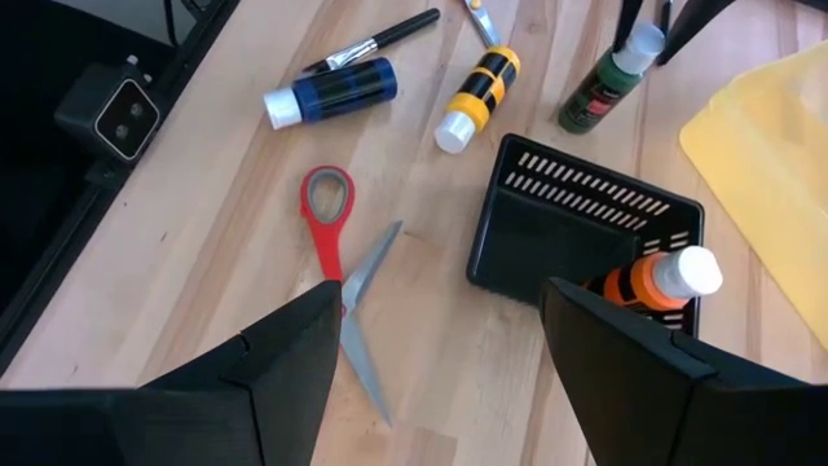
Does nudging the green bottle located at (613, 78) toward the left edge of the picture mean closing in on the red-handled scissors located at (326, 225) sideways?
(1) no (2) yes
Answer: (2) yes
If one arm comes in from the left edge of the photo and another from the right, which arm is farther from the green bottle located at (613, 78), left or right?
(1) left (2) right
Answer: (1) left
